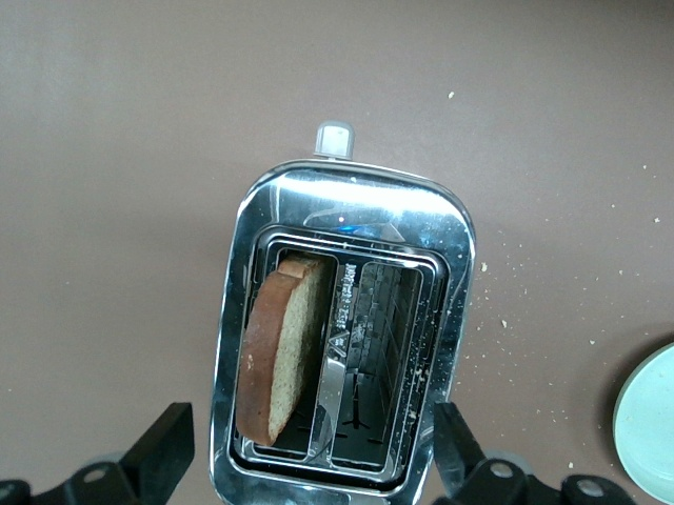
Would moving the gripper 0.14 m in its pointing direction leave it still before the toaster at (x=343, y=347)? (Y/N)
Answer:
N
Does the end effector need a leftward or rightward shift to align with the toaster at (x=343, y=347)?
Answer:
right
